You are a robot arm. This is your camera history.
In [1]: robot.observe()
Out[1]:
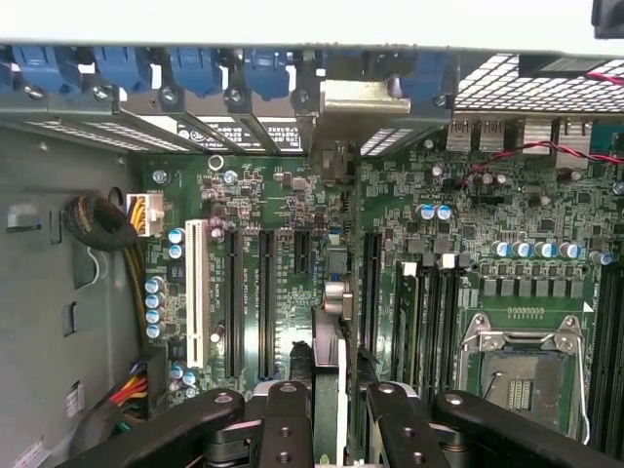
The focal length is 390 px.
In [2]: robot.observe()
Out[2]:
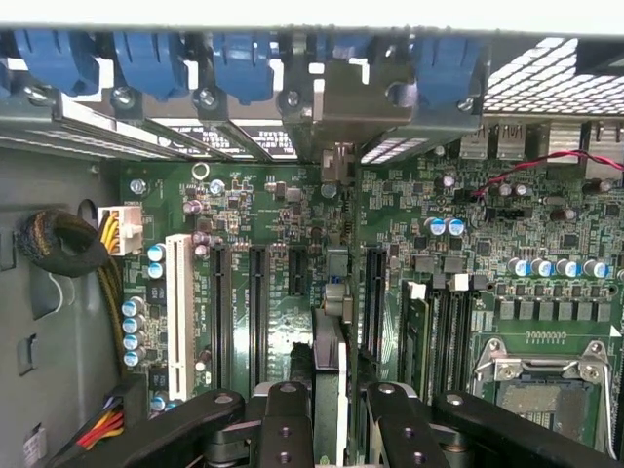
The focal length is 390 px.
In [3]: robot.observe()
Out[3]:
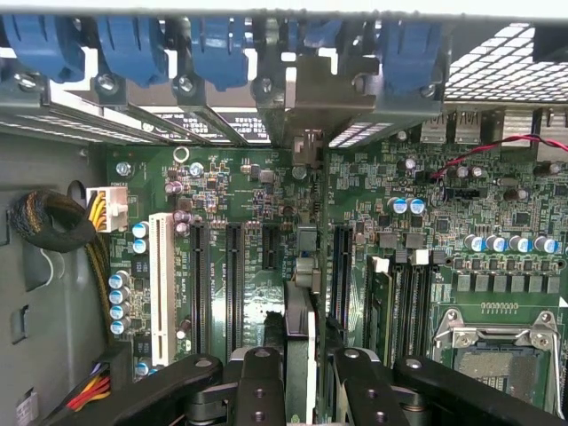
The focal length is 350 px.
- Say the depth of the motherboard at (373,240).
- The camera is 20.2 centimetres from the motherboard at (373,240).
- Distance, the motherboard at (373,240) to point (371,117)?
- 11.9 centimetres
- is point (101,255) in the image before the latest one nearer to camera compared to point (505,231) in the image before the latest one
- yes
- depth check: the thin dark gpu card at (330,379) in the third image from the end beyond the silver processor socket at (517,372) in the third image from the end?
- no
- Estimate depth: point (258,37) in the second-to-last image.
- The depth is 7.6 centimetres.
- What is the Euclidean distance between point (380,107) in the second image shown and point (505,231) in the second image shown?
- Somewhere around 14.5 centimetres.
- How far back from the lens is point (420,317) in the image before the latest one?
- Approximately 18.1 centimetres.
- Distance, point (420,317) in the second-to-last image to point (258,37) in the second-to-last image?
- Just about 14.4 centimetres.
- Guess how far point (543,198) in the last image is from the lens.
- That's 19.9 centimetres.
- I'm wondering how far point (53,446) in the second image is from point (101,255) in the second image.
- approx 8.6 centimetres
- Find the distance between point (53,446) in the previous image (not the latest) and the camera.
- Roughly 16.5 centimetres from the viewpoint.
